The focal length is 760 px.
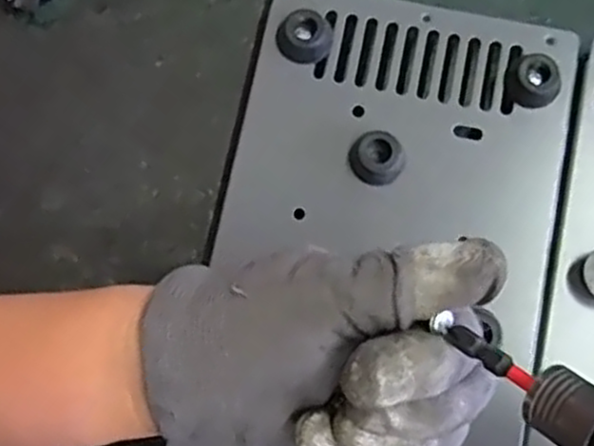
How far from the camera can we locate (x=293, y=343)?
234 millimetres

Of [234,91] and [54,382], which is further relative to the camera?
[234,91]

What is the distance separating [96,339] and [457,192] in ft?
0.567

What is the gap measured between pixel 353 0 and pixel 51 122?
159 millimetres

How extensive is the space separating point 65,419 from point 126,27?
201 millimetres

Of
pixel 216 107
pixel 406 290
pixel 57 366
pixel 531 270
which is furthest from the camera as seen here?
pixel 216 107

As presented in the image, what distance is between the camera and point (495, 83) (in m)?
0.352

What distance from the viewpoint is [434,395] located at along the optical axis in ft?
0.762

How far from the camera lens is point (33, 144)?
1.226 ft

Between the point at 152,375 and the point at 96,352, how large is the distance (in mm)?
23

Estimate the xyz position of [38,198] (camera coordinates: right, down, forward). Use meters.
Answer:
(-0.123, -0.012, 0.370)

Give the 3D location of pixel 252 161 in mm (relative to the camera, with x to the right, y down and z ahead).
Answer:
(-20, -29, 353)

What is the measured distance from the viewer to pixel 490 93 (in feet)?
1.154

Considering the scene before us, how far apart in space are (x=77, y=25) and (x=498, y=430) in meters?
0.282

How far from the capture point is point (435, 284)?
0.222 metres

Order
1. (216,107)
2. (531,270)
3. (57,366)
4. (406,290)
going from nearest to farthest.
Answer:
(406,290) → (57,366) → (531,270) → (216,107)

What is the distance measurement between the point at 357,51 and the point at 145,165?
0.381 ft

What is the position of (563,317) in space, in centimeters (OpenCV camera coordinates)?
(11.8, 4.1, 32.7)

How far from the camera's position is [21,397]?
26.8cm

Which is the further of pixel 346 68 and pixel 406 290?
pixel 346 68

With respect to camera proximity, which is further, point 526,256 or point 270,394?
point 526,256

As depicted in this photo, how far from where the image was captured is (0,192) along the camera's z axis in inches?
14.59

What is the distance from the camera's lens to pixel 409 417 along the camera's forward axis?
23.2 centimetres
